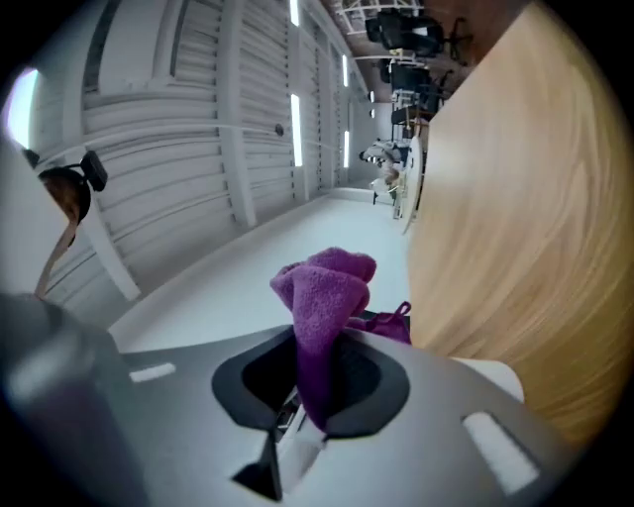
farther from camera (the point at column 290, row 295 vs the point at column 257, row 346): The point at column 290, row 295
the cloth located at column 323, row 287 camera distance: 8.6 cm
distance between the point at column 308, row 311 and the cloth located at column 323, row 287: 1.7 cm
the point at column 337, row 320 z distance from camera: 8.1 cm
